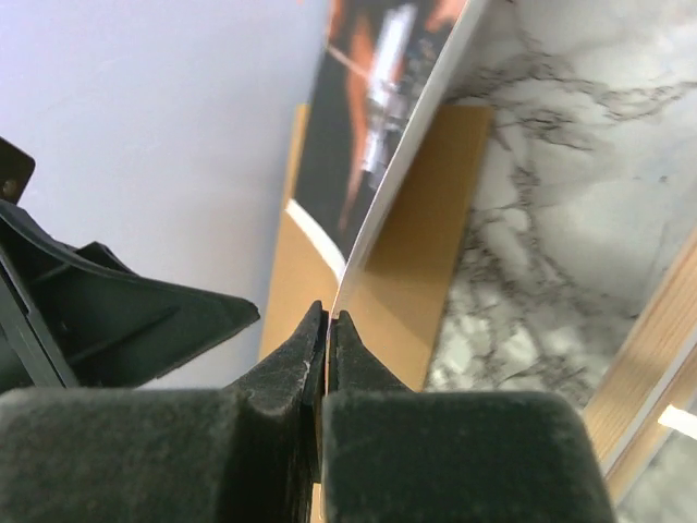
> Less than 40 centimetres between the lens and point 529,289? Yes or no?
yes
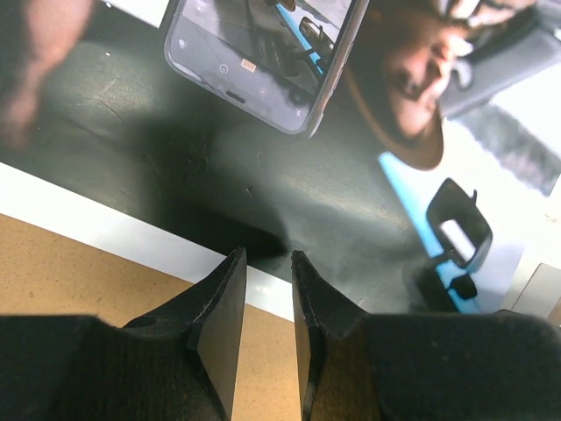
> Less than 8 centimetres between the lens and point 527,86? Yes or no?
no
